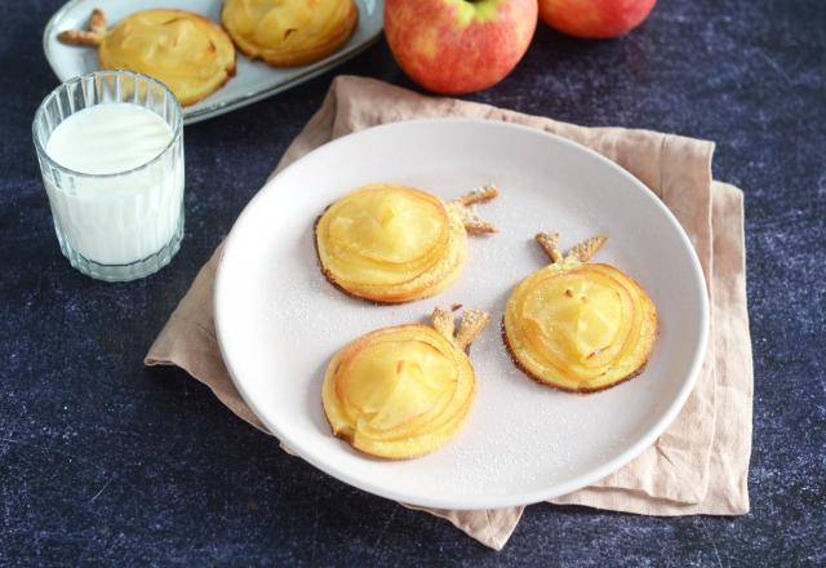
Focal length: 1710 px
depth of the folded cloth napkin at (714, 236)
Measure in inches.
About 36.9 inches.
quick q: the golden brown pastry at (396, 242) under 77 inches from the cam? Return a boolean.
True
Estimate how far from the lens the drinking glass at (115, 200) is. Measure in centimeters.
About 85.7 centimeters.
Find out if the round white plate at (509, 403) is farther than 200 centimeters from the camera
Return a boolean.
False
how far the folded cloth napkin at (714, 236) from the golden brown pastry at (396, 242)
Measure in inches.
About 7.4 inches.
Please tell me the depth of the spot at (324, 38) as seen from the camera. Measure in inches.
About 38.6 inches.
